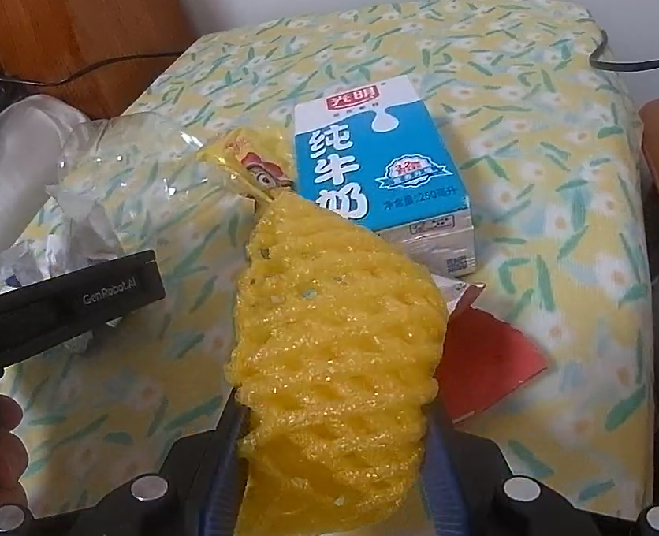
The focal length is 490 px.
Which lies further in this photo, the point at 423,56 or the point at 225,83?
the point at 225,83

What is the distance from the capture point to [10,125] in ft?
1.190

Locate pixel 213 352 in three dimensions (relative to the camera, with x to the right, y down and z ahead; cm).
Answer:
(-5.1, 3.7, 20.7)

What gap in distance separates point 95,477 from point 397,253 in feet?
0.521

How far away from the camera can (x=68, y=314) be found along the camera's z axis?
13.8 centimetres

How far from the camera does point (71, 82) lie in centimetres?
39.6

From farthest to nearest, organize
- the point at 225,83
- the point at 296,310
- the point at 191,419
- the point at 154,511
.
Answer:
the point at 225,83 > the point at 191,419 > the point at 296,310 > the point at 154,511

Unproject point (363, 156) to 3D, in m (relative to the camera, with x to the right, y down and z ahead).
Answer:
(0.014, -0.046, 0.199)

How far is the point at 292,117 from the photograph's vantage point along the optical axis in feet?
1.037

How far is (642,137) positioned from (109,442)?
1.345 ft

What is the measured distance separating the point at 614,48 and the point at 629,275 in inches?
13.17

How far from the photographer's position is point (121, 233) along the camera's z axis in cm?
28.3

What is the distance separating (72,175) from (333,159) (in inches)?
10.15

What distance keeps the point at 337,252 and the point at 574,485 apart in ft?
0.355

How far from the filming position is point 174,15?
1.566 feet

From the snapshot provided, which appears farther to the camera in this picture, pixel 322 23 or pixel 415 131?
pixel 322 23

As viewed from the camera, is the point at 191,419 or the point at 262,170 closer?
the point at 191,419

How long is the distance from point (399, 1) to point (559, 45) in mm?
190

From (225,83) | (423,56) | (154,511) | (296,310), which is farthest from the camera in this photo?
(225,83)

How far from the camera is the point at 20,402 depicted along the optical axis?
0.706ft

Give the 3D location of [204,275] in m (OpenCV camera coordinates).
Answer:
(-0.063, 0.004, 0.240)

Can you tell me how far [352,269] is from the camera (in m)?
0.119

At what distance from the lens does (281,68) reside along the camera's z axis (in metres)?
0.368
